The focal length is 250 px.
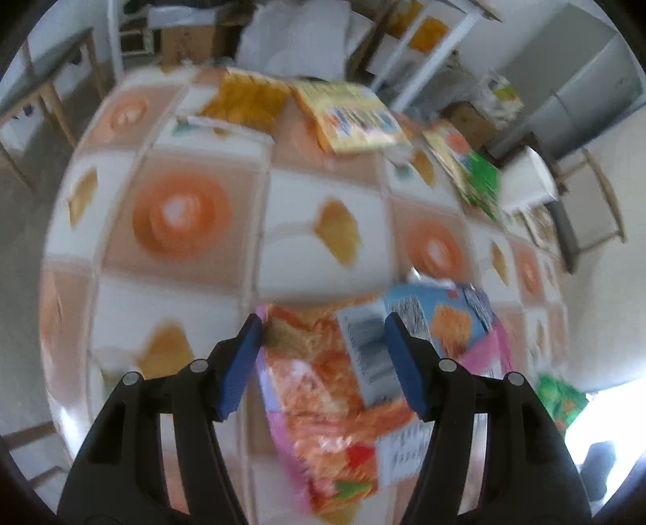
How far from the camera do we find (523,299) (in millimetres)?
226

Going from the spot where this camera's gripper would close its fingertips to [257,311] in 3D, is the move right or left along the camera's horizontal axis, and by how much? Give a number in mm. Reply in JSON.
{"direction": "left", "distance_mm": 35}

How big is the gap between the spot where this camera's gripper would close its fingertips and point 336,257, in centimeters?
4.5

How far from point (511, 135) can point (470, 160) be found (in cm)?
152.1

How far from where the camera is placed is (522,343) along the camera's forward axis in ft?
0.659

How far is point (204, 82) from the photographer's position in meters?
0.175

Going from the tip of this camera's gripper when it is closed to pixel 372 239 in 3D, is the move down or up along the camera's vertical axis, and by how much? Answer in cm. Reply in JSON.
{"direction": "up", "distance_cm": 4.7}

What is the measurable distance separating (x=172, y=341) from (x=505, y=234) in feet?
1.144

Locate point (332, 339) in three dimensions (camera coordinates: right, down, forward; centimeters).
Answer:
(0.4, 3.7, 10.9)

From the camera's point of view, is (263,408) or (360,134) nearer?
(263,408)

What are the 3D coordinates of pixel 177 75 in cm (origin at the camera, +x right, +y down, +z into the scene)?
(-15.2, -18.6, 17.0)

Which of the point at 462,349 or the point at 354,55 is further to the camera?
the point at 354,55

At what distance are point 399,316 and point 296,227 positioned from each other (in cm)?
8.4

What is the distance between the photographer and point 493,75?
1.157 meters

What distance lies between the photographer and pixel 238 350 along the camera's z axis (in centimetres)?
8.5

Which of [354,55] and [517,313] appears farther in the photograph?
[354,55]

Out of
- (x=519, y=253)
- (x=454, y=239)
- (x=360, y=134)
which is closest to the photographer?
(x=360, y=134)

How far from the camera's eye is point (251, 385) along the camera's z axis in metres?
0.114

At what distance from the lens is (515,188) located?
0.238 meters

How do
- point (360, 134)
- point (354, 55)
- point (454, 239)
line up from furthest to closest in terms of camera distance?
point (354, 55), point (454, 239), point (360, 134)

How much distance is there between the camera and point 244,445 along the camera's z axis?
9.9 cm

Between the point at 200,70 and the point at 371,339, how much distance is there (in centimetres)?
28.6

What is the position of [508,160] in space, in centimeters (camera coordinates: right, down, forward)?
(113.0, -59.4, 114.1)

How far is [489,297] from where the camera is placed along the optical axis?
200 mm

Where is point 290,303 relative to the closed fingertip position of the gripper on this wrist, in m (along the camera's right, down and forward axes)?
(-0.019, -0.008, 0.007)

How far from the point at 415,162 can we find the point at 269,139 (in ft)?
0.479

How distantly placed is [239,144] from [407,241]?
0.147 meters
